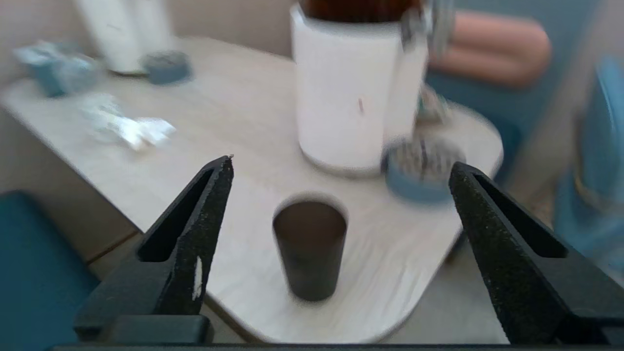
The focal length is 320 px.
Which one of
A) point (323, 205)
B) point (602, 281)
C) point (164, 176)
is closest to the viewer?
point (602, 281)

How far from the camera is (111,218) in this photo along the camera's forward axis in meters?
1.41

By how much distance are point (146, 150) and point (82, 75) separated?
0.44 m

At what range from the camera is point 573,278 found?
0.241ft

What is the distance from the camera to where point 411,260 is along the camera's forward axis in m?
0.45

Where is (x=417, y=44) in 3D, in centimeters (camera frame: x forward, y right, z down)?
(44.0, 14.1, -18.4)

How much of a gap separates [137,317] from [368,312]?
371 millimetres

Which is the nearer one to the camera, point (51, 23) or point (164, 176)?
point (164, 176)

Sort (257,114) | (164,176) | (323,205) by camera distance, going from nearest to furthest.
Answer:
(323,205) → (164,176) → (257,114)

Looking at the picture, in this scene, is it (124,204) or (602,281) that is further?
(124,204)

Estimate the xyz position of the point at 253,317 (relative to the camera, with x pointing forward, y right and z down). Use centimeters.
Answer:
(39.0, -7.4, 17.0)

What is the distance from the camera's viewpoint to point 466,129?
73.1cm

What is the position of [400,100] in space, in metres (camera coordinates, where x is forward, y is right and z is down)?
(0.482, 0.129, -0.117)

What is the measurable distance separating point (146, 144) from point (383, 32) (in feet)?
1.77

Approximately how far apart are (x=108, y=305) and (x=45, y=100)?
3.759 feet

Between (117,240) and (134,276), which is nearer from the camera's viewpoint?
(134,276)

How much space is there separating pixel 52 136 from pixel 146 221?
44.0cm

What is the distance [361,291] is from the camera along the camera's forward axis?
416 mm

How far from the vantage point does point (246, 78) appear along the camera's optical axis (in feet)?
3.27

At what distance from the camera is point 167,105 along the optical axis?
0.87 m

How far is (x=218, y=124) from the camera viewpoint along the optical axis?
0.78m

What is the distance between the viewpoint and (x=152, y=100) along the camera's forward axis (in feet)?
2.94

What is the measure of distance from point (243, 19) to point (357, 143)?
1238mm
